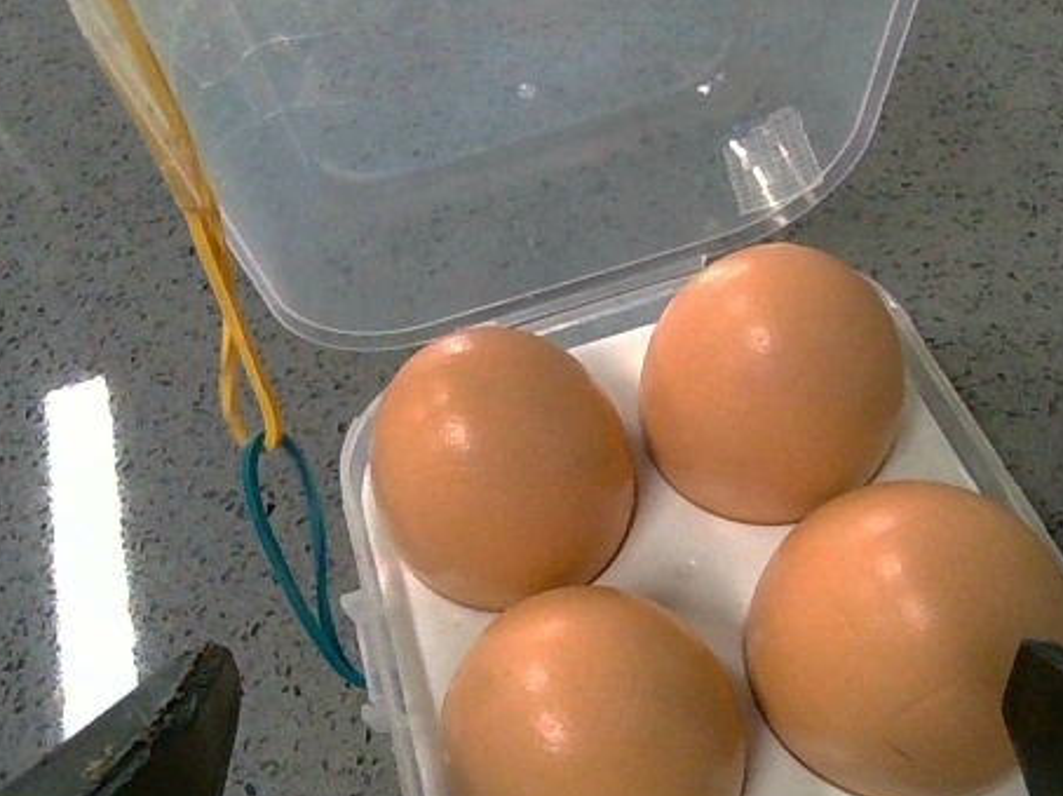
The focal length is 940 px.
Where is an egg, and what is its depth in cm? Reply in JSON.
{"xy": [590, 717], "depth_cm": 11.2}
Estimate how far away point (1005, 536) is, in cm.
11.2
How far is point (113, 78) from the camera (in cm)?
10.0
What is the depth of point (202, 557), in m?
0.195
